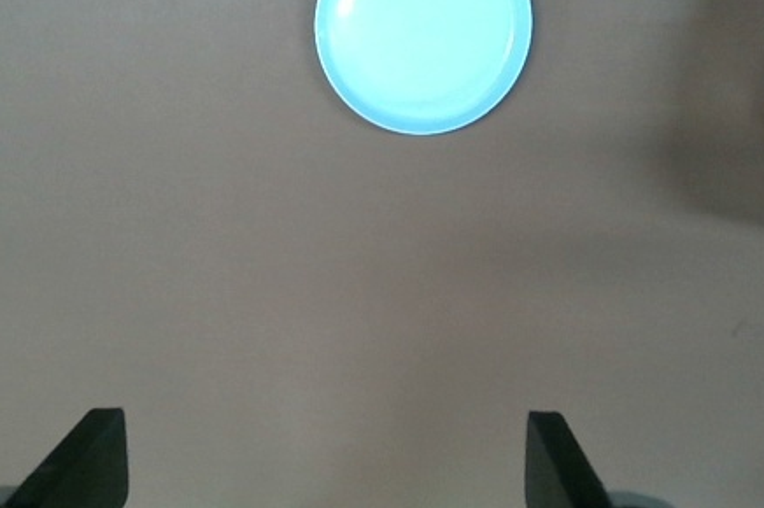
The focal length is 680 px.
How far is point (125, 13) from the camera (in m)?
0.611
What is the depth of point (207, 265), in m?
0.659
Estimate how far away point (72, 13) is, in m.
0.614
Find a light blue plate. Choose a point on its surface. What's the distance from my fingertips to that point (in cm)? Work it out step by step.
Where the fingertips would meet: pixel (325, 450), depth: about 16.4 cm
Light blue plate: pixel (423, 6), depth: about 59.0 cm
Ahead = object depth - fingertip depth = 59.0 - 16.4 = 42.6 cm
Right of the fingertips: about 5.8 cm
Down from the fingertips: about -22.5 cm
Total distance = sqrt(ahead^2 + right^2 + down^2) = sqrt(42.6^2 + 5.8^2 + (-22.5)^2) = 48.5 cm
